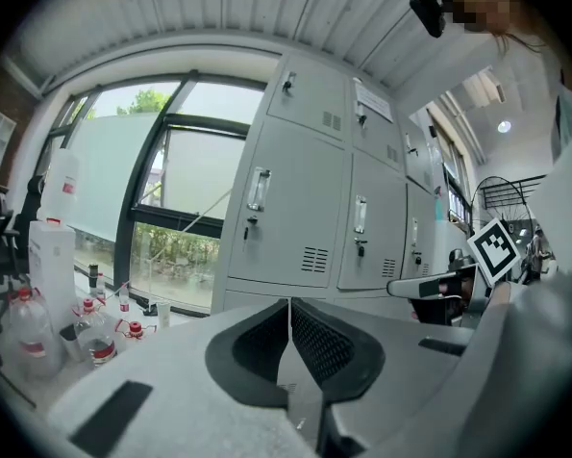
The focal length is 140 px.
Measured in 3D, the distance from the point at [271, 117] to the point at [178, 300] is 135.7 centimetres.
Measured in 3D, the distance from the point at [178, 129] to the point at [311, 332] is 160.7 centimetres.
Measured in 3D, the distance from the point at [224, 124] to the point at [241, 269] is 124.4 centimetres.
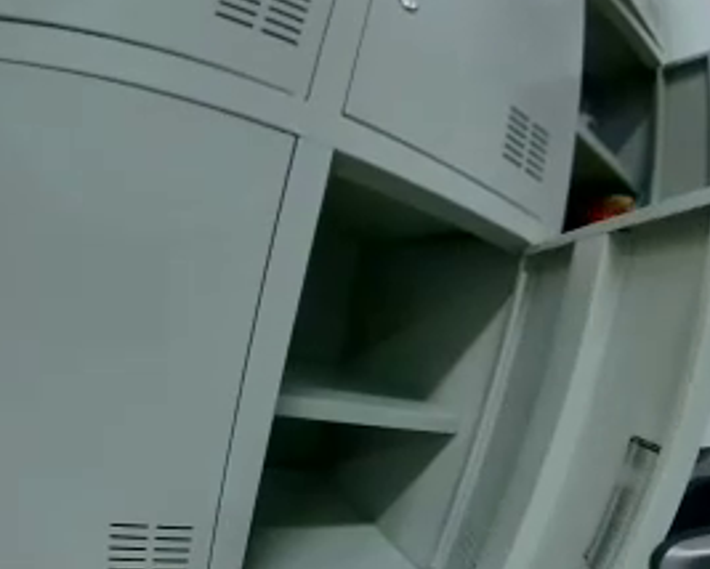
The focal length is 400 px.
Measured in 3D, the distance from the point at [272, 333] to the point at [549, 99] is 41.0 centimetres.
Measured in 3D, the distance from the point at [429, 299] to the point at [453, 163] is 23.9 centimetres.
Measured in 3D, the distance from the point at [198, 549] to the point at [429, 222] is 45.2 centimetres.
